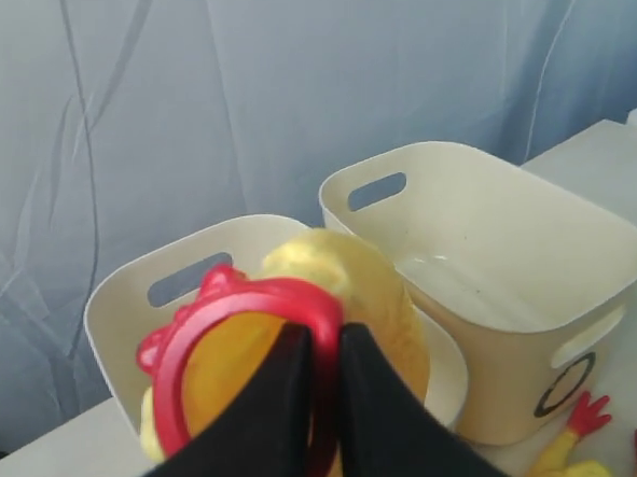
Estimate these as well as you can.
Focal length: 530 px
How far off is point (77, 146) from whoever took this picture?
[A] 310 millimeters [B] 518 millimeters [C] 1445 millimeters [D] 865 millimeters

[B]

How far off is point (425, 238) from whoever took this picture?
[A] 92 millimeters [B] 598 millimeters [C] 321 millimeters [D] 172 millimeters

[B]

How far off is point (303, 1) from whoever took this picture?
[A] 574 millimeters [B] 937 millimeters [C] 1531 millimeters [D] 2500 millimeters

[A]

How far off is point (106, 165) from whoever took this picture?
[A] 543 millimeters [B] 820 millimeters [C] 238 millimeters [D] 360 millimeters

[A]

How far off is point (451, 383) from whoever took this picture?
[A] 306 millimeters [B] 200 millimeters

[A]

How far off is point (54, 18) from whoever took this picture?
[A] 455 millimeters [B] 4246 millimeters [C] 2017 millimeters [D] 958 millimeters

[A]

